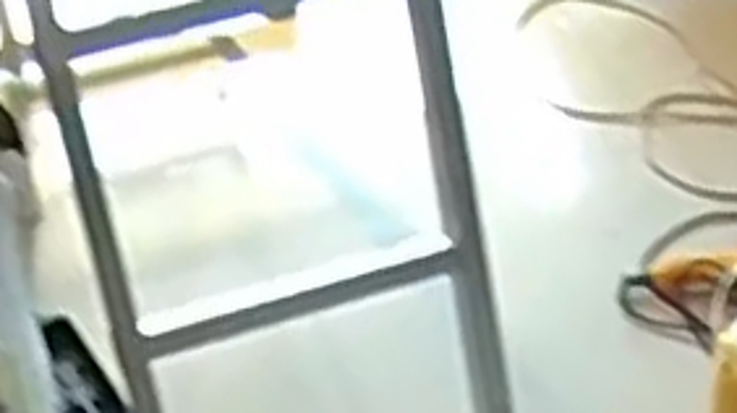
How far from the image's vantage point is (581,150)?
2.17 meters

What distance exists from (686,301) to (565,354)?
0.17 meters

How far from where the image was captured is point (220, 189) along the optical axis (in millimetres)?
2560

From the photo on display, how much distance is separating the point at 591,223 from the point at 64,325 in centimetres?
69.4

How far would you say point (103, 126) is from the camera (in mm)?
2525

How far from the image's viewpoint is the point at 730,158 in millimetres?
2190

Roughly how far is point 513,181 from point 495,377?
657mm

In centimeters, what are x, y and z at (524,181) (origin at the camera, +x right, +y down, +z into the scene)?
(20.9, -3.3, 210.5)

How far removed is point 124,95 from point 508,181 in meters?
0.71

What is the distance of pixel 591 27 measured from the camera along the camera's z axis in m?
2.42

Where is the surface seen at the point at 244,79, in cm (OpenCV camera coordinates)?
(-19.8, -20.2, 251.6)

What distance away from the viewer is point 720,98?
7.345ft

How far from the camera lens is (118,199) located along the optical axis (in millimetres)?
2533

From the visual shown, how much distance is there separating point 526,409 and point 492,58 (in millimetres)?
916

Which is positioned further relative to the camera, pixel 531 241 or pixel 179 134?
pixel 179 134

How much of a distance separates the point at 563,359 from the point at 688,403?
16.5 centimetres

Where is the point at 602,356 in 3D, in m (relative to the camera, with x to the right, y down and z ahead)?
(0.294, 0.189, 1.968)

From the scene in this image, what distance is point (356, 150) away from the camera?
8.441 ft

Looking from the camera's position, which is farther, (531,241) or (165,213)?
(165,213)

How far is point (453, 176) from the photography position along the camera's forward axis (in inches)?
54.58
